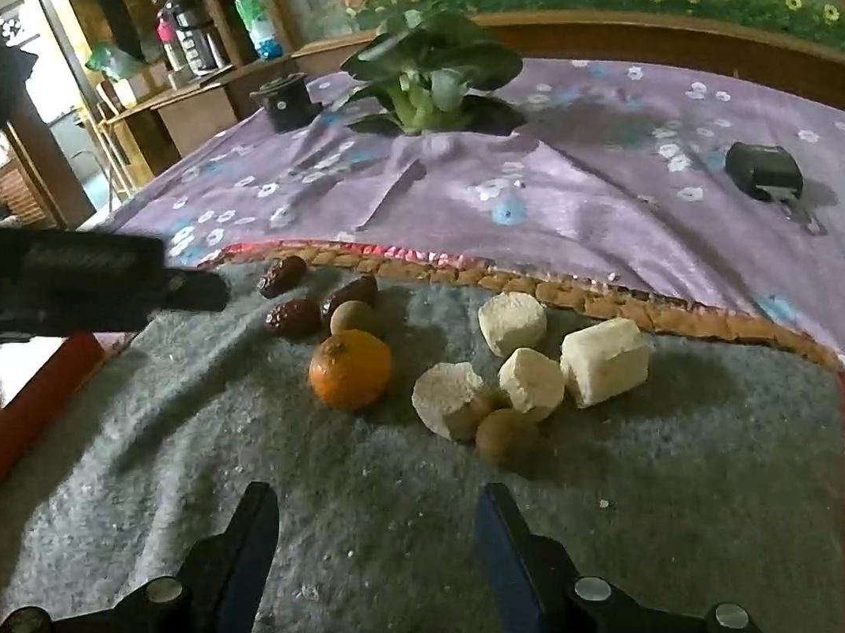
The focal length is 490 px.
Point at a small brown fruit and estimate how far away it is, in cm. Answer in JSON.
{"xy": [507, 437], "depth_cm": 15.7}
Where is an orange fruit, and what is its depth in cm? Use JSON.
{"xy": [349, 372], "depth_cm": 18.8}
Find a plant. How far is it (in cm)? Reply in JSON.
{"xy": [424, 65], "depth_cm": 34.2}
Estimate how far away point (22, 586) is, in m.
0.177
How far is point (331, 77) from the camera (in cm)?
67.7
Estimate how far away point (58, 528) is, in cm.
19.7
